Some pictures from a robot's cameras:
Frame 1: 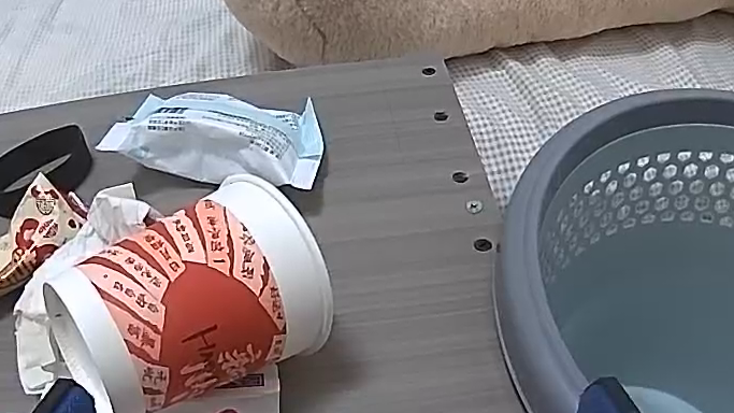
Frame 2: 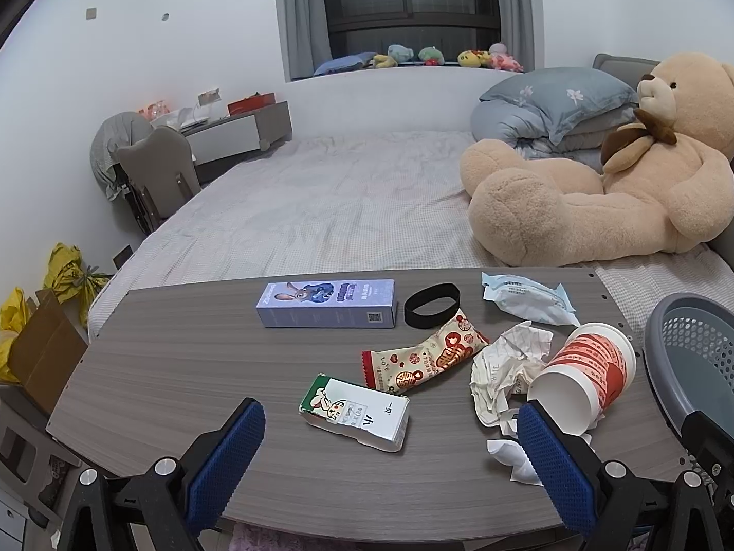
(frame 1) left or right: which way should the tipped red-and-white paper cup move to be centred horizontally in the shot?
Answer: right
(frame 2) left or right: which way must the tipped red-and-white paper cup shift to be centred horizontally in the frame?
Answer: left
